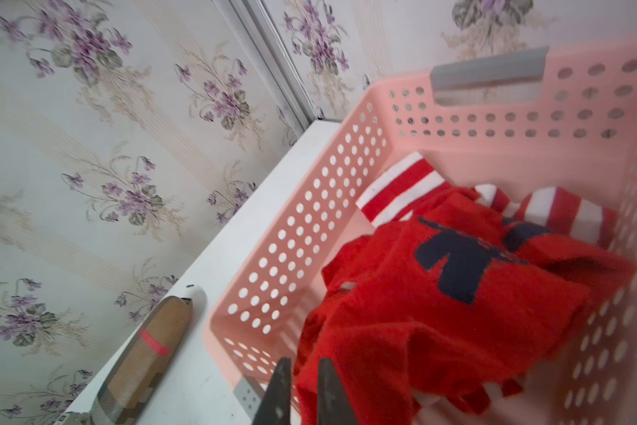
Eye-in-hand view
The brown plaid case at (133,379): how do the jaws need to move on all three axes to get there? Estimate: 19.6 centimeters left, 19.5 centimeters down and 12.9 centimeters forward.
